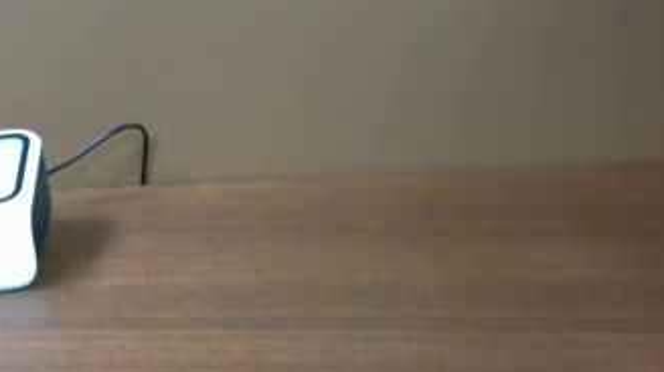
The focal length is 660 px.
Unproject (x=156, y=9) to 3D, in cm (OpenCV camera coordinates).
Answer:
(-15.2, -15.4, 55.5)

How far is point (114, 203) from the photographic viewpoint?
1.930ft

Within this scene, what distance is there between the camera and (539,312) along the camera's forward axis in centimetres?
44.1

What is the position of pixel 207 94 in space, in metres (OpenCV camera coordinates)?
(-0.114, -0.084, 0.591)

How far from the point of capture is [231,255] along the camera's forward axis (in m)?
0.50

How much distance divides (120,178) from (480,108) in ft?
1.12

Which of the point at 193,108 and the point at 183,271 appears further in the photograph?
the point at 193,108

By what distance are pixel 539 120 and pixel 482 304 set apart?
0.800 feet

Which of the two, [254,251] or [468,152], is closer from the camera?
[254,251]

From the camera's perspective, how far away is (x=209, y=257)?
1.634 ft

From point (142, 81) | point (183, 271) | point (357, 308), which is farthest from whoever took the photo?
point (142, 81)

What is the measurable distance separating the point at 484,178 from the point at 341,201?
0.447 ft

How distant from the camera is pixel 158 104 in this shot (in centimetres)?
59.0

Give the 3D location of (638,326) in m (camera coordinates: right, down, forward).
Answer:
(0.181, 0.085, 0.430)

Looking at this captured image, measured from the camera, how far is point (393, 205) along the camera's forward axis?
1.903 ft

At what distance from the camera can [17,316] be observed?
42.5cm

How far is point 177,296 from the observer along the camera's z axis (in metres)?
0.45

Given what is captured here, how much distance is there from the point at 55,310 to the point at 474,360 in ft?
0.90

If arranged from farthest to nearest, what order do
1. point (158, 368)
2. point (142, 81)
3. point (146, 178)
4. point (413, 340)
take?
point (146, 178) > point (142, 81) > point (413, 340) > point (158, 368)

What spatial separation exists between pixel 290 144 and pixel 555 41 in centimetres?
24.3

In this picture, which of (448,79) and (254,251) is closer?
(254,251)

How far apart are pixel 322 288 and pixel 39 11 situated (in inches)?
13.63

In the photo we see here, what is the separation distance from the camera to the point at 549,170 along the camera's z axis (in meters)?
0.64
